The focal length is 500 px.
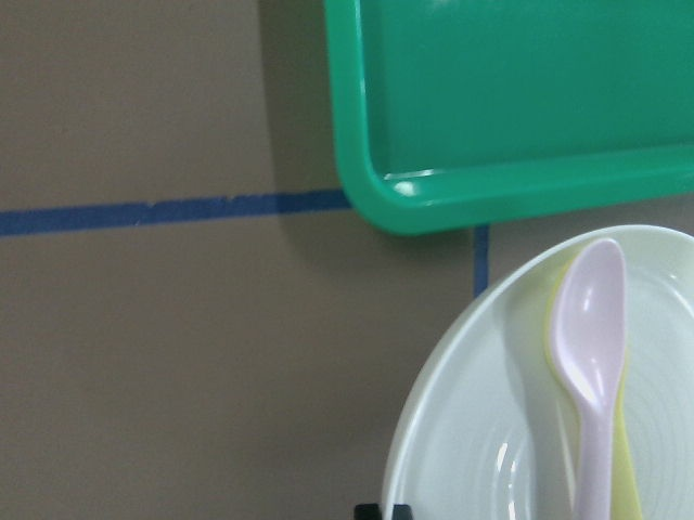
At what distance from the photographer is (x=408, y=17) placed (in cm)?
24.0

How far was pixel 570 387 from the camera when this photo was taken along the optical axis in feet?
0.572

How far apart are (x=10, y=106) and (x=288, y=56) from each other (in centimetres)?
11.5

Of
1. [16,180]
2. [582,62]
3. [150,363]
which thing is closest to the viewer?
[16,180]

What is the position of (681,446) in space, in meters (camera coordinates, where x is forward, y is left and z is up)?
(0.200, -0.134, -0.074)

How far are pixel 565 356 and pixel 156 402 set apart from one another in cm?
17.6

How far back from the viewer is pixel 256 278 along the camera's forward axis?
23.8 cm

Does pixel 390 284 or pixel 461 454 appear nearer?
pixel 461 454

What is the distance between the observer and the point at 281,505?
25.9cm

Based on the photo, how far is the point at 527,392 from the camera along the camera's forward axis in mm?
178

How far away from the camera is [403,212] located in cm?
22.5

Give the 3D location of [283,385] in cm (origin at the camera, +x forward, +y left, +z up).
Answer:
(25.0, 3.2, -6.1)

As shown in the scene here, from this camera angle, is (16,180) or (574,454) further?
(16,180)

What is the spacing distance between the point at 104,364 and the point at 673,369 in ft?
0.781

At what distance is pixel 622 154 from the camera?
0.961 ft

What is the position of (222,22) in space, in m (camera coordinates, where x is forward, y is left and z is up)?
(0.215, 0.053, 0.103)

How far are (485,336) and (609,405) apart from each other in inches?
2.02

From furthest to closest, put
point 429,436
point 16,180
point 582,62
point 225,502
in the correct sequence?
point 582,62 > point 225,502 > point 16,180 > point 429,436

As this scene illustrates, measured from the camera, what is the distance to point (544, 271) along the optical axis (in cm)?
17.7

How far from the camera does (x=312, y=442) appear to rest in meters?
0.260

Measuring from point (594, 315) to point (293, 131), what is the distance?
14.8cm

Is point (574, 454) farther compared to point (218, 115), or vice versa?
point (218, 115)

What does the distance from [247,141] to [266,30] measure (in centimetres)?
4.9
